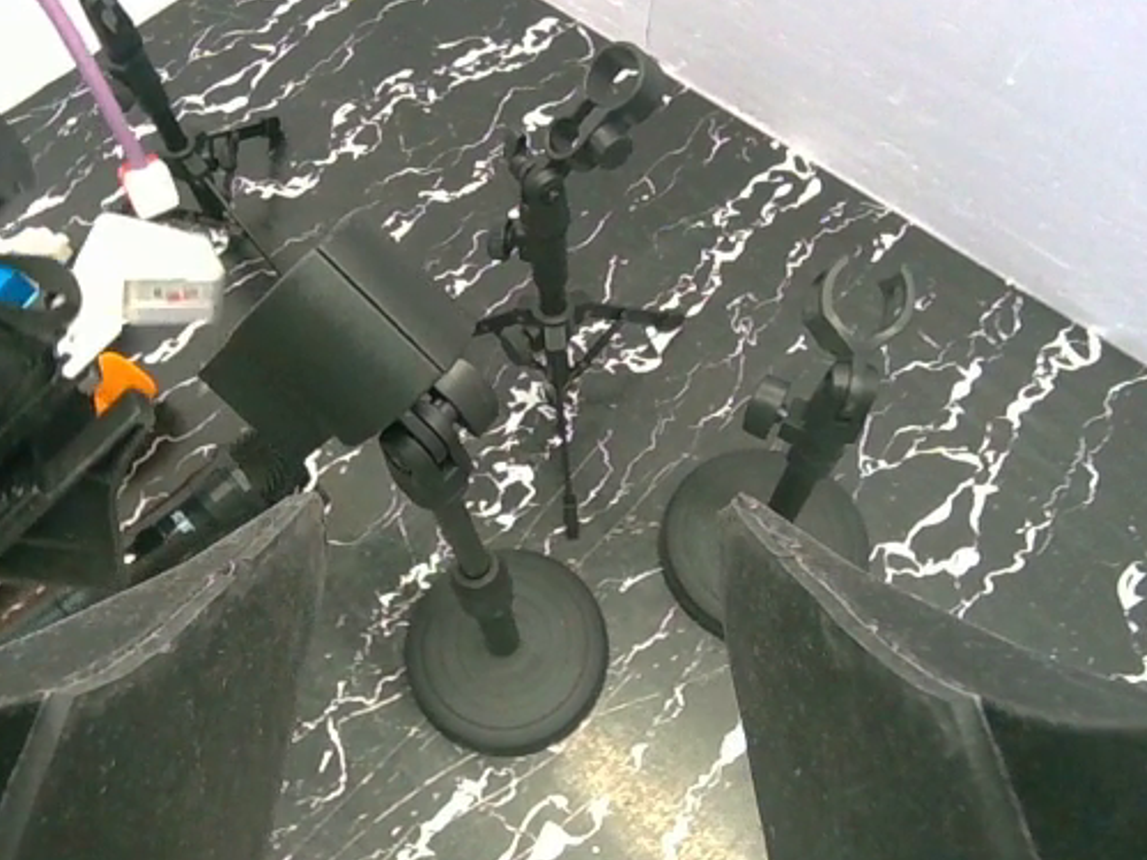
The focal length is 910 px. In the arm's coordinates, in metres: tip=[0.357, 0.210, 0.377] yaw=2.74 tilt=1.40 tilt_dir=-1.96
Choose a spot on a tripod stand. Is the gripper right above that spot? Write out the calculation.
Tripod stand: pixel (626, 83)
Where the gripper would land: (565, 793)
Offset right in the image: about 0.035 m
Offset up in the image: about 0.238 m
Image right, in the arm's axes = (cos(yaw), sin(yaw)) = (cos(2.74), sin(2.74)) = (-0.920, 0.391)
Image up, in the arm's axes = (-sin(yaw), cos(yaw)) = (-0.391, -0.920)
Move = offset right * image right + offset up * image up = 0.035 * (-0.920, 0.391) + 0.238 * (-0.391, -0.920) = (-0.125, -0.205) m
Goal = tip + move = (0.357, 0.210) + (-0.125, -0.205) = (0.232, 0.005) m
Distance to move = sqrt((-0.125)^2 + (-0.205)^2) = 0.240 m
Lined up (within 0.02 m)? 0.240 >= 0.02, so no
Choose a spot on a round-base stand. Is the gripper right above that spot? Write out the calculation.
Round-base stand: pixel (513, 704)
Where the gripper would land: (565, 793)
Offset right in the image: about -0.026 m
Offset up in the image: about 0.041 m
Image right, in the arm's axes = (cos(yaw), sin(yaw)) = (cos(2.74), sin(2.74)) = (-0.920, 0.391)
Image up, in the arm's axes = (-sin(yaw), cos(yaw)) = (-0.391, -0.920)
Move = offset right * image right + offset up * image up = -0.026 * (-0.920, 0.391) + 0.041 * (-0.391, -0.920) = (0.008, -0.048) m
Goal = tip + move = (0.357, 0.210) + (0.008, -0.048) = (0.365, 0.162) m
Distance to move = sqrt(0.008^2 + (-0.048)^2) = 0.049 m
Lined up (within 0.02 m)? 0.049 >= 0.02, so no
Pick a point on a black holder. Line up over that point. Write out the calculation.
Black holder: pixel (819, 424)
Where the gripper would land: (565, 793)
Offset right in the image: about 0.110 m
Offset up in the image: about 0.120 m
Image right, in the arm's axes = (cos(yaw), sin(yaw)) = (cos(2.74), sin(2.74)) = (-0.920, 0.391)
Image up, in the arm's axes = (-sin(yaw), cos(yaw)) = (-0.391, -0.920)
Move = offset right * image right + offset up * image up = 0.110 * (-0.920, 0.391) + 0.120 * (-0.391, -0.920) = (-0.148, -0.067) m
Goal = tip + move = (0.357, 0.210) + (-0.148, -0.067) = (0.209, 0.143) m
Distance to move = sqrt((-0.148)^2 + (-0.067)^2) = 0.162 m
Already lined up (within 0.02 m)? 0.162 >= 0.02, so no
